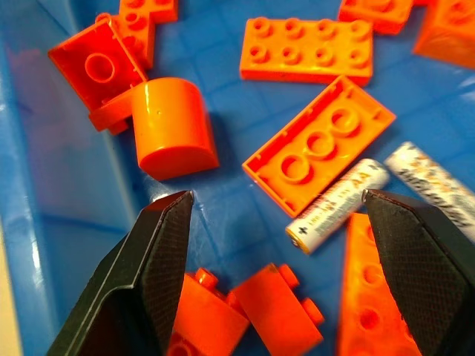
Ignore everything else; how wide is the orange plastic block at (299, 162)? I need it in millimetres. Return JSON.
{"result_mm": 30}

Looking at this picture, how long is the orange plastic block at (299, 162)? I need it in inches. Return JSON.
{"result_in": 2.5}

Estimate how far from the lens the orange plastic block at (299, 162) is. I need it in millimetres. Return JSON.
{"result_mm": 128}

